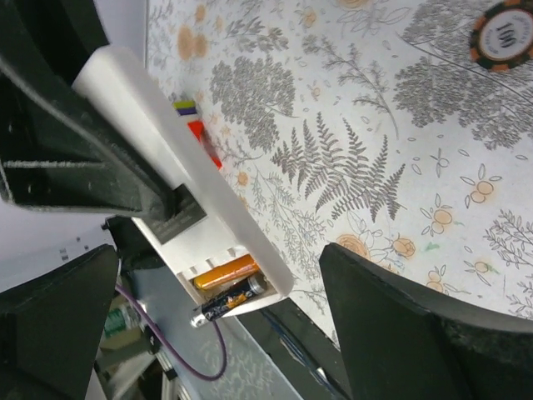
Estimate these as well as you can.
Question: how far forward must the claw go to be level with the poker chip at pixel [512, 28]
(Unit: cm) Round it.
Answer: 13

Question: In this wrist-cam shot, is the poker chip at pixel [512, 28] on the left or the right side of the fingers?
Answer: right

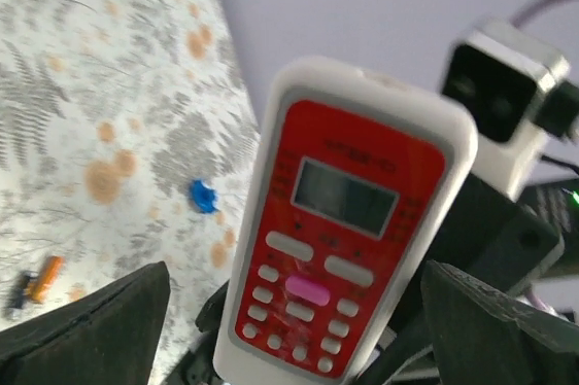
Question: how far forward must the claw go to be level with the copper-orange battery at pixel [55, 261]
(Unit: cm) Round it.
Answer: 14

Question: In this wrist-cam shot, is the copper-orange battery at pixel [55, 261] on the left or the right side of the fingers?
Answer: left

